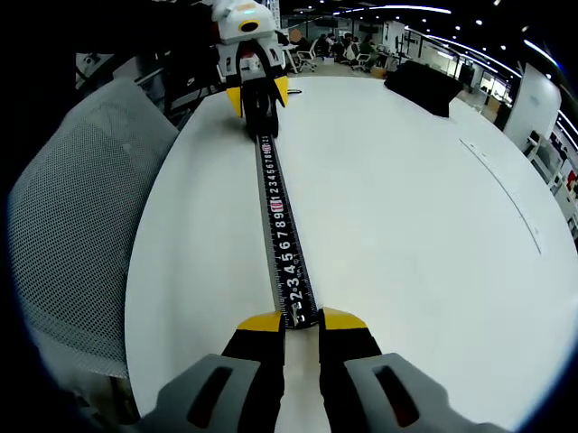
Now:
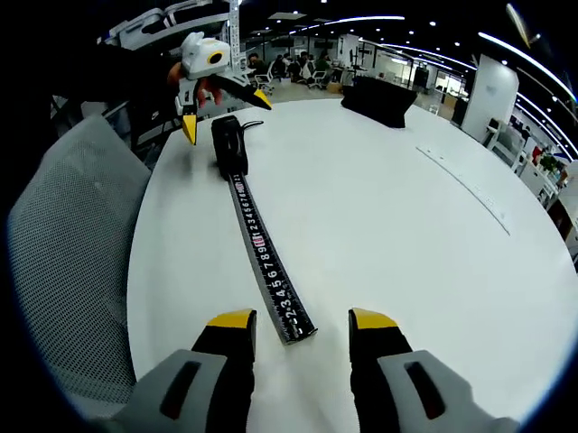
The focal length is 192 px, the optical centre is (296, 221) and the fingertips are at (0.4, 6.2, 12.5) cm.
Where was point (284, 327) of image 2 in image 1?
[284, 310]
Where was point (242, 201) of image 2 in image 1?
[266, 162]
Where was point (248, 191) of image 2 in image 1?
[275, 153]
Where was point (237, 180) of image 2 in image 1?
[265, 142]
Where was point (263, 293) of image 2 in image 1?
[269, 265]
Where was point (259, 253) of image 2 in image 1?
[274, 220]
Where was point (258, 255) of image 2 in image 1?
[273, 222]
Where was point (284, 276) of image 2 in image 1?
[298, 250]
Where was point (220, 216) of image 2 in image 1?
[242, 179]
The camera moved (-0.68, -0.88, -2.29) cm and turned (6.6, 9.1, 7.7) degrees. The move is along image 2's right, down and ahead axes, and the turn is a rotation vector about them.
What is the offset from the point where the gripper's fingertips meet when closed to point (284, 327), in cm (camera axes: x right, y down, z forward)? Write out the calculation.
In image 1: (284, 310)
Lens distortion: too large to triangulate
Depth by eye ≈ 13.1 cm
Right of the camera ≈ -0.9 cm
Down from the camera ≈ 8.1 cm
Offset = (right, down, depth) - fingertips = (-0.9, 8.1, 13.1) - (0.4, 6.2, 12.5) = (-1.3, 1.9, 0.6) cm
If I closed now, would that point be between the fingertips? no
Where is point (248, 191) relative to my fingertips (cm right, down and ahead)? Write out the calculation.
In image 1: (275, 153)
Lens distortion: small
Without the rotation = (275, 153) rotated by (-6.6, -9.1, -7.7) degrees = (237, 181)
Shift in x = 237 - 248 = -11 px
Pixels from centre = 237 - 296 = -59 px
Depth = (focal length * move right - pixels from centre * move ahead) / shift = (192 * (-0.68) - (-59) * (-2.29)) / (-11) = (-130.56 - 135.11) / (-11) = -265.67 / (-11) = 24.2 cm
Right of the camera ≈ -6.2 cm
Down from the camera ≈ -3.9 cm
Offset = (right, down, depth) - fingertips = (-6.2, -3.9, 24.2) - (0.4, 6.2, 12.5) = (-6.6, -10.1, 11.7) cm
If I closed now, would that point be between the fingertips? no
